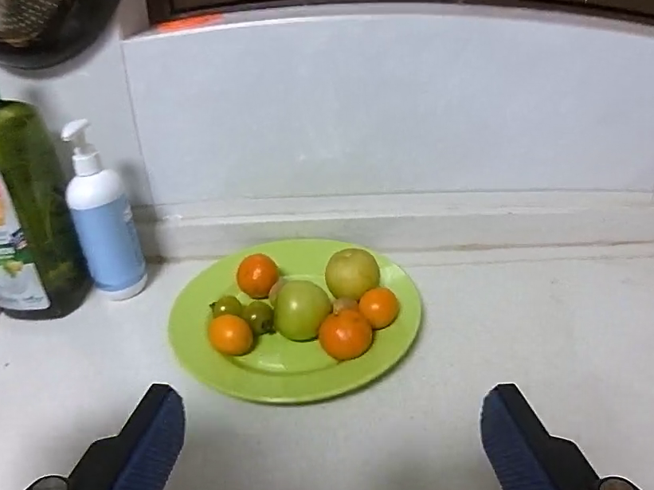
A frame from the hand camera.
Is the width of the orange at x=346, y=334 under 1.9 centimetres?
no
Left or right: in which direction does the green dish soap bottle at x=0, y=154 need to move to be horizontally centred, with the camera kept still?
right
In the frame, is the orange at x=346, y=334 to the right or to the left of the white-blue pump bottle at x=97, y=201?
right
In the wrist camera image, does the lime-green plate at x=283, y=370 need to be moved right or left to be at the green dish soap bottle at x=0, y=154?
left
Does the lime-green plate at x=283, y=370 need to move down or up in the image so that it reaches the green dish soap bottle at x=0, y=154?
up
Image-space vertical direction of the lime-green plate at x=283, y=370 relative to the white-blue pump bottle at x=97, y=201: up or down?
down
